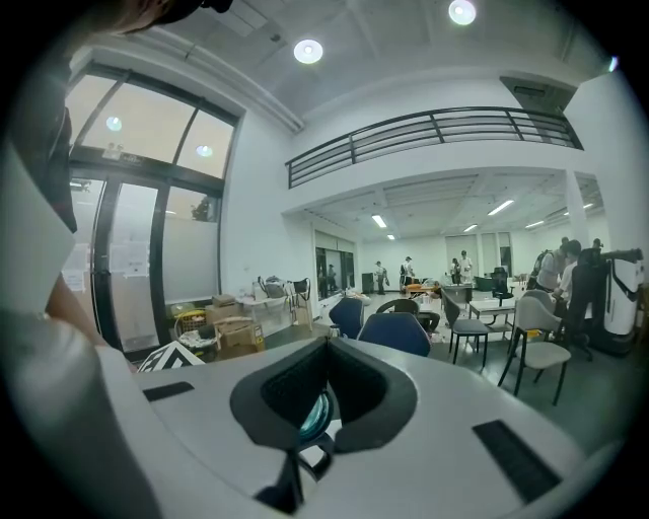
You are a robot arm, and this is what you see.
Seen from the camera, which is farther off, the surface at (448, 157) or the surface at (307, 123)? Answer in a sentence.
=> In terms of distance to the camera, between the surface at (448, 157) and the surface at (307, 123) the larger belongs to the surface at (307, 123).
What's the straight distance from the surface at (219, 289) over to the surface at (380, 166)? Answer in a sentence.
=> The actual distance between the surface at (219, 289) and the surface at (380, 166) is close to 326 centimeters.
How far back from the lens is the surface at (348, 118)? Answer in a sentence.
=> From where the picture was taken, the surface at (348, 118) is about 256 centimeters away.
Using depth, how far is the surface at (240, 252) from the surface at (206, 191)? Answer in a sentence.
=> Measured point to point, the surface at (240, 252) and the surface at (206, 191) are 126 centimeters apart.
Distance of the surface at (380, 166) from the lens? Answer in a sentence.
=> The camera sees the surface at (380, 166) at a depth of 207 centimeters.
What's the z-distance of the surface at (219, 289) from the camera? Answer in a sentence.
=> The distance between the lens and the surface at (219, 289) is 223 centimeters.
